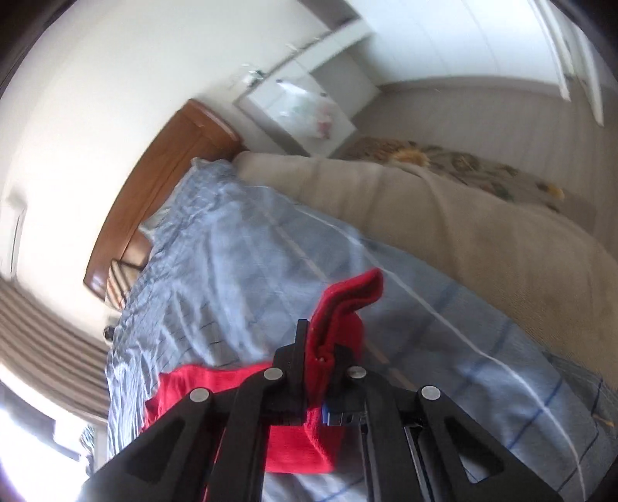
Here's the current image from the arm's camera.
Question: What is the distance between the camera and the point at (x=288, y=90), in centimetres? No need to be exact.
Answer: 115 centimetres

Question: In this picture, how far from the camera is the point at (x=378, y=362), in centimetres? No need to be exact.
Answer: 15 centimetres

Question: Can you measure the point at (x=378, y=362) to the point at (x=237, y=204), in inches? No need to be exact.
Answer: 21 inches

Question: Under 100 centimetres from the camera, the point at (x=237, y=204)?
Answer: Yes

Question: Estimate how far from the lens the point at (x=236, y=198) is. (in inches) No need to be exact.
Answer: 25 inches

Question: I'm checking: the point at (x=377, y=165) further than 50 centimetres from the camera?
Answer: No

